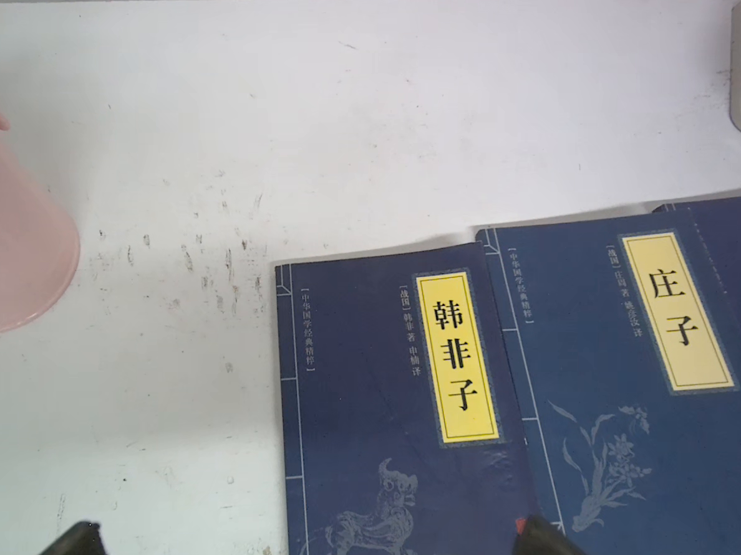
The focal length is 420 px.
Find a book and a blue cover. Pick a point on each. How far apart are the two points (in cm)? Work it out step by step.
Book: pixel (407, 469), depth ≈ 22.0 cm
Blue cover: pixel (669, 479), depth ≈ 21.7 cm
Offset across the image ≈ 13.6 cm
Depth offset = 22.0 − 21.7 = 0.3 cm
Distance = √(offset across the image² + depth offset²) = √(13.6² + 0.3²) = 13.6 cm
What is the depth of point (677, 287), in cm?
25.6
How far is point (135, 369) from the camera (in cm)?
24.4
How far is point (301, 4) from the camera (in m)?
0.366
